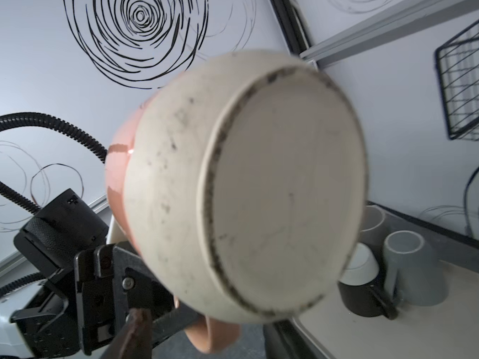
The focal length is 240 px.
Q1. Work out how far the black handle is from the camera's viewpoint.
a: 120 millimetres
b: 215 millimetres
c: 682 millimetres
d: 383 millimetres
A1. d

Q2. gripper to the black handle: go left or go right?
a: right
b: left
A2. a

